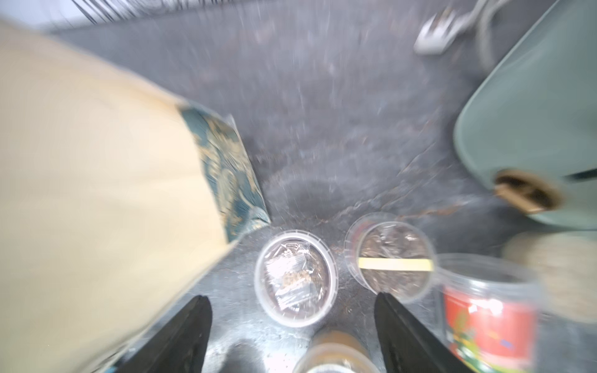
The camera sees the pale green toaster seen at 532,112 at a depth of 13.0 centimeters.
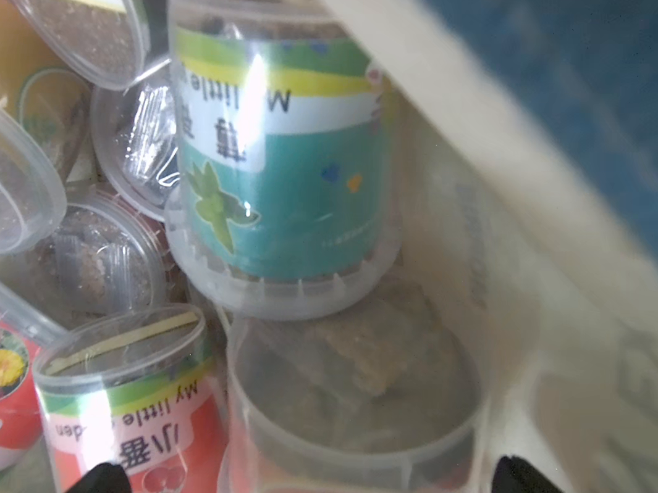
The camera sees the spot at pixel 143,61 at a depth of 11.0 centimeters.
